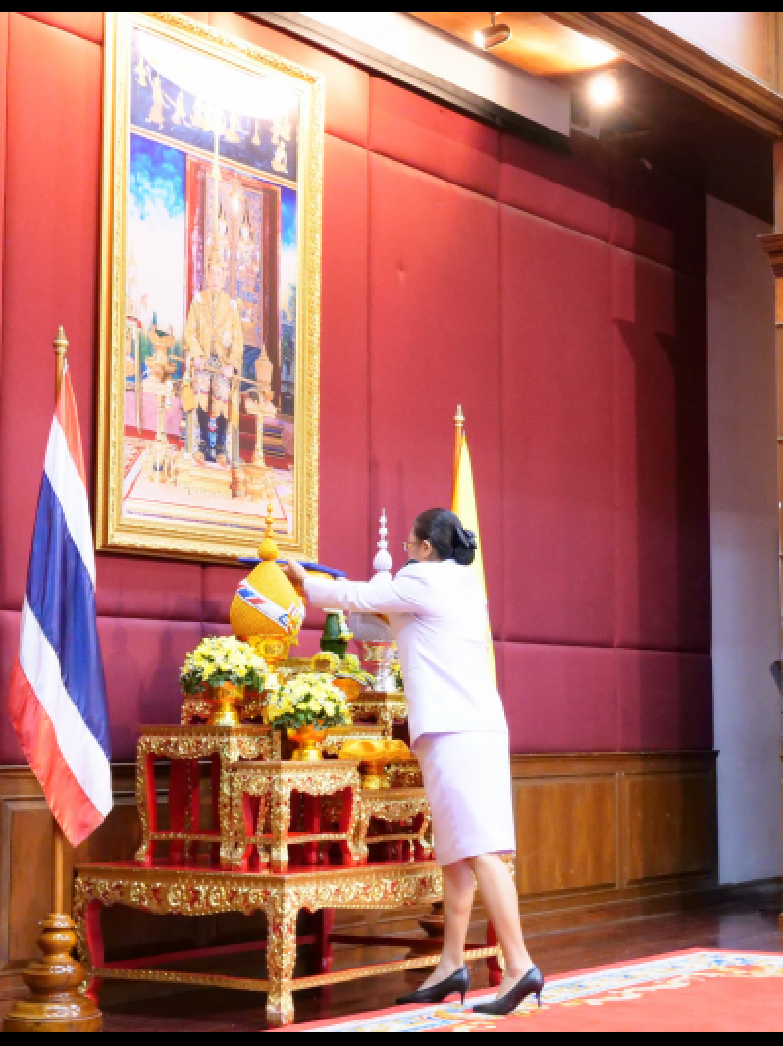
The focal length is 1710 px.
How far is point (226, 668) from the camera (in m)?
5.113
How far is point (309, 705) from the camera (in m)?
5.012
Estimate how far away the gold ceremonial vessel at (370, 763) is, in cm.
535.5
